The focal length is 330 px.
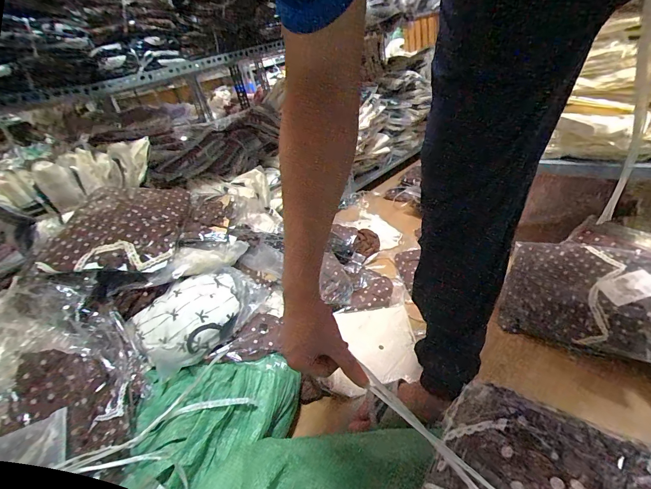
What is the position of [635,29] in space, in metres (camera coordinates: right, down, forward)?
(0.572, -0.397, 0.617)

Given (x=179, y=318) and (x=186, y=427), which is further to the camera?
(x=179, y=318)

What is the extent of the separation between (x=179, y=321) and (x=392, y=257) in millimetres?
739

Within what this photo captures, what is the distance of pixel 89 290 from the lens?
2.131ft

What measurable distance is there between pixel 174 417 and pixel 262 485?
227 millimetres

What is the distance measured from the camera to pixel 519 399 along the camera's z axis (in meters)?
0.406

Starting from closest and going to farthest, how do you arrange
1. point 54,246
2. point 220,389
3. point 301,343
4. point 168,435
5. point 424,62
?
point 301,343, point 168,435, point 220,389, point 54,246, point 424,62

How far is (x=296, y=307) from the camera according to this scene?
40.4 cm

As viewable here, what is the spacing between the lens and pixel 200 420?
21.26 inches

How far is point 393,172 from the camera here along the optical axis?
6.300 feet

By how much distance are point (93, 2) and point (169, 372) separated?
2.936ft

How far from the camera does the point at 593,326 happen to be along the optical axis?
65.9 centimetres

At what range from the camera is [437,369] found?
1.876 ft

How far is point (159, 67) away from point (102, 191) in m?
0.381

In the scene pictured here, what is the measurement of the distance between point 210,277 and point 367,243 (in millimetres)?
629

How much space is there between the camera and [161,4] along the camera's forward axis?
923 millimetres

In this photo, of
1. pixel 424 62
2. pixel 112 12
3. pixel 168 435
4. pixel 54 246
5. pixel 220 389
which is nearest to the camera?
pixel 168 435

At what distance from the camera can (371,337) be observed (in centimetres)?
82.7

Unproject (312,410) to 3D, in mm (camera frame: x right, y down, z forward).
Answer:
(-29, 358, 721)

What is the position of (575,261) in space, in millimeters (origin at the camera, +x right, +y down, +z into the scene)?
(570, 38, 761)

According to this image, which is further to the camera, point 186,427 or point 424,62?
point 424,62

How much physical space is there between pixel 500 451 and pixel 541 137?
389mm

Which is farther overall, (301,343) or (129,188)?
(129,188)
